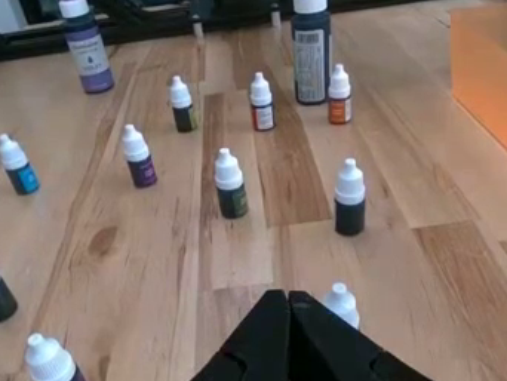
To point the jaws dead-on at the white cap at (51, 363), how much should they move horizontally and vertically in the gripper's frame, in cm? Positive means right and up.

-8.9, -6.9

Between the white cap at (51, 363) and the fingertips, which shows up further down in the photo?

the white cap at (51, 363)

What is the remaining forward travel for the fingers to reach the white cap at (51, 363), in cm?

7.3

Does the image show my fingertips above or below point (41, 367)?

above

